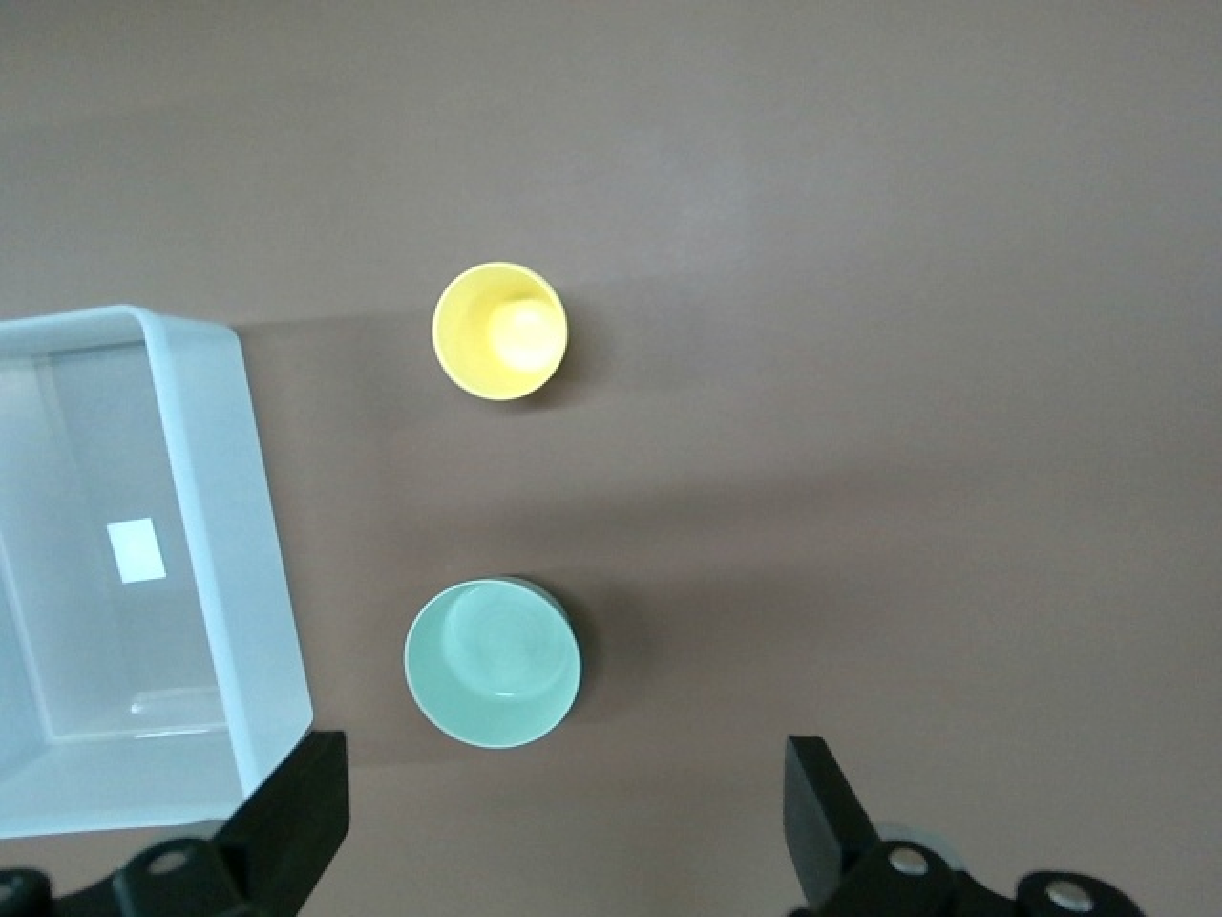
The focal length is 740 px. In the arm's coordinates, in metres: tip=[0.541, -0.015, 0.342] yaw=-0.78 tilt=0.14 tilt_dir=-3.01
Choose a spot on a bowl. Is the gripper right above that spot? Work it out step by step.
Bowl: pixel (489, 650)
Going straight down, the gripper lands at: (644, 458)
Gap right in the image ≈ -0.115 m
Gap up in the image ≈ -0.140 m
Image right, in the arm's axes = (cos(yaw), sin(yaw)) = (cos(-0.78), sin(-0.78)) = (0.711, -0.703)
Image up, in the arm's axes = (-sin(yaw), cos(yaw)) = (0.703, 0.711)
Move = gap right · image right + gap up · image up = -0.115 · (0.711, -0.703) + (-0.140) · (0.703, 0.711) = (-0.180, -0.019) m
Goal = tip + move = (0.541, -0.015) + (-0.180, -0.019) = (0.361, -0.034) m
Length of the move = √((-0.180)² + (-0.019)²) = 0.181 m
Lined up (within 0.02 m)? 0.181 ≥ 0.02, so no
